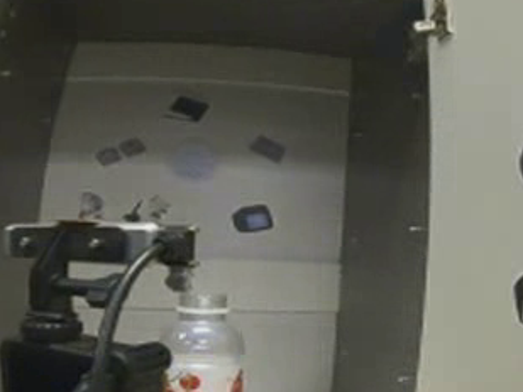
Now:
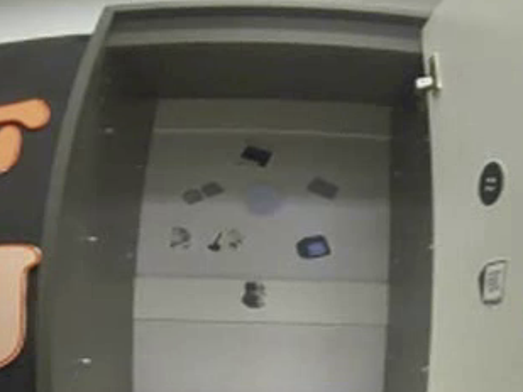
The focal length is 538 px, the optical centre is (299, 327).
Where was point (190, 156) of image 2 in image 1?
[108, 108]
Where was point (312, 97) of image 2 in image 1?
[259, 42]
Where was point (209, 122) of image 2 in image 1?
[134, 69]
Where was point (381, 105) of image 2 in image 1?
[342, 56]
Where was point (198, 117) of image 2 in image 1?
[122, 63]
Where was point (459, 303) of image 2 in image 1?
[474, 311]
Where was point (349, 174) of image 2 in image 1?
[300, 133]
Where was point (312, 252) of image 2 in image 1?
[251, 225]
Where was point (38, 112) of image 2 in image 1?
out of view
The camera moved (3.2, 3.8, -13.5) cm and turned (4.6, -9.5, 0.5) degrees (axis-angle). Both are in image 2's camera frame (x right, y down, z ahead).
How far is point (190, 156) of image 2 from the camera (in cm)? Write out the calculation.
In image 1: (108, 108)
Lens distortion: too large to triangulate
Depth ≈ 83.7 cm
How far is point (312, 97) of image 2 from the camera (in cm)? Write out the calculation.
In image 1: (259, 42)
Lens distortion: too large to triangulate
Depth ≈ 82.6 cm
